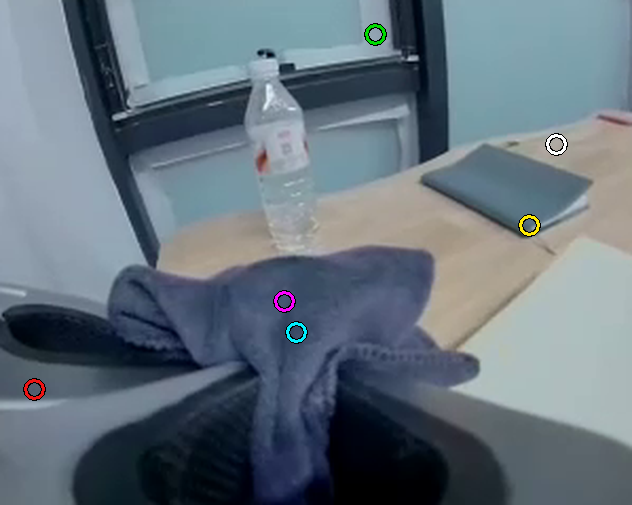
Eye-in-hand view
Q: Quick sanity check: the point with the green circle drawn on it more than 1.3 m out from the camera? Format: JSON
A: {"estimate": false}
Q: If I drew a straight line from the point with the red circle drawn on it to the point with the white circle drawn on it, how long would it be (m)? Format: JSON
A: {"estimate_m": 0.859}
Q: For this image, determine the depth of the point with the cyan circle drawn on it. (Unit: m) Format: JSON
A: {"estimate_m": 0.104}
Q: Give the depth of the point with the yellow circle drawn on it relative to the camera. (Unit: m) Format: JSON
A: {"estimate_m": 0.350}
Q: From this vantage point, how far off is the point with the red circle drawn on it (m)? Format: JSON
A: {"estimate_m": 0.068}
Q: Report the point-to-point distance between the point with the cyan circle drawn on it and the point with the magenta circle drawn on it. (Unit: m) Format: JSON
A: {"estimate_m": 0.012}
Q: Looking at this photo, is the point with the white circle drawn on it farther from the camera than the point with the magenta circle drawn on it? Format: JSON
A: {"estimate": true}
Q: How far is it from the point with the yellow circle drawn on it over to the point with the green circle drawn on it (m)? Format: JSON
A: {"estimate_m": 0.776}
